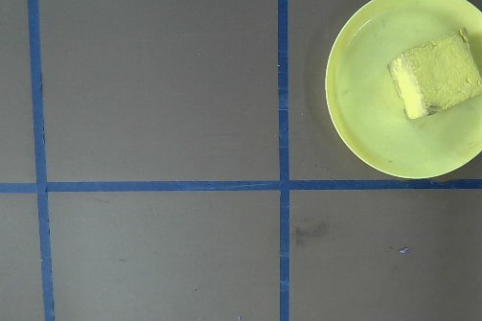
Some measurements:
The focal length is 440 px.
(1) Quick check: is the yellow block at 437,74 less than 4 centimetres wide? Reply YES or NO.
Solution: NO
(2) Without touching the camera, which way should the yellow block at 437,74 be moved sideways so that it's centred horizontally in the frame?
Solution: left
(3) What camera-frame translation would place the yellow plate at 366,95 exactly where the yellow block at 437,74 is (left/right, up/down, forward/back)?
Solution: right 5 centimetres, then up 0 centimetres, then back 6 centimetres
